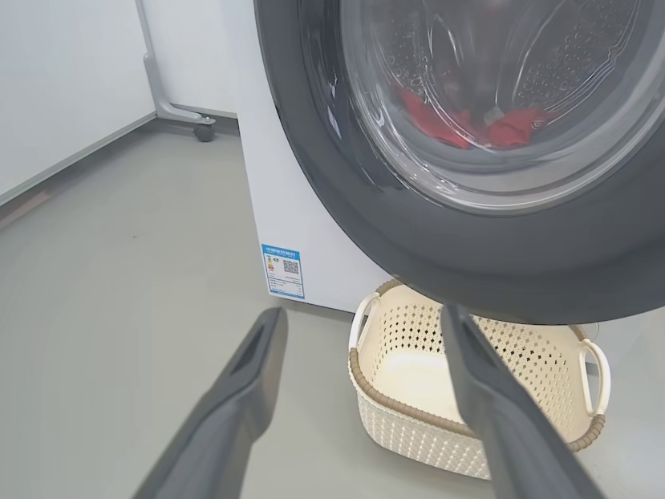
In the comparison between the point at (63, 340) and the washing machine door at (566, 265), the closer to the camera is the washing machine door at (566, 265).
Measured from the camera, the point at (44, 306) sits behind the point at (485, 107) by 0.23 m.
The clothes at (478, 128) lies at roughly 0.48 m from the camera.
